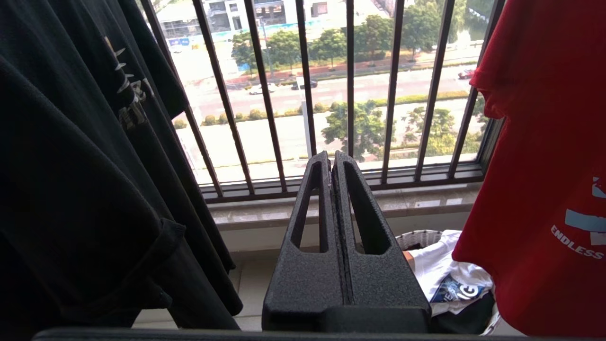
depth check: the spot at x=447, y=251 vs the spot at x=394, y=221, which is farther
spot at x=394, y=221
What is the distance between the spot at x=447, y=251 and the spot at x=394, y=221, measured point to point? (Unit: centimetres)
28.2
